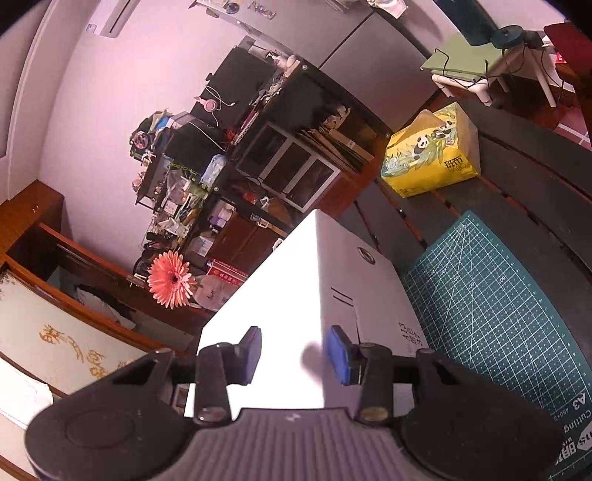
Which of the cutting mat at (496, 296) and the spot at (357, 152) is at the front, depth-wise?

The cutting mat at (496, 296)

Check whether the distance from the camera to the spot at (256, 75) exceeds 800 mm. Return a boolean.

True

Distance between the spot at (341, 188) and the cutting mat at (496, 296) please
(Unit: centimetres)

170.8 cm

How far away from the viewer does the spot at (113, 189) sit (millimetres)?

2084 mm

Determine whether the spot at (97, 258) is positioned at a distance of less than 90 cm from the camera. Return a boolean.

False

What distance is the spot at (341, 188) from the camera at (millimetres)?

1808 mm

